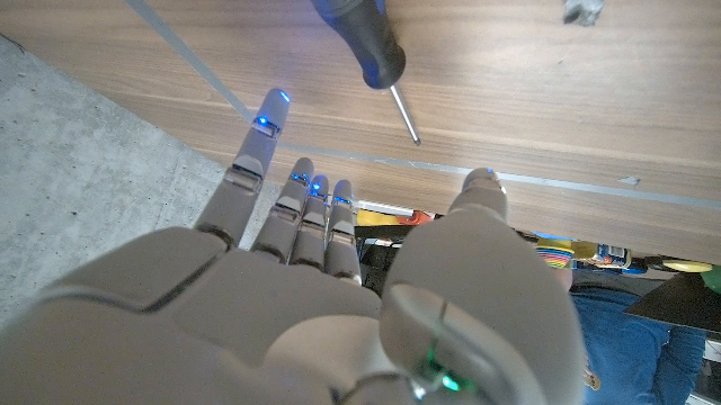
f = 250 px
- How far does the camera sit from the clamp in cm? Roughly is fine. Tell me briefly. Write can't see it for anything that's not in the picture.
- can't see it
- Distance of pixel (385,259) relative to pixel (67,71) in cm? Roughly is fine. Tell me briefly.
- Roughly 89 centimetres in a straight line.
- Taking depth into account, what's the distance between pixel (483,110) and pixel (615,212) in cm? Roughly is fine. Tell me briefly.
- They're about 28 centimetres apart.
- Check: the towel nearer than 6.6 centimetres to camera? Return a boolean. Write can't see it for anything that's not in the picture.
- can't see it
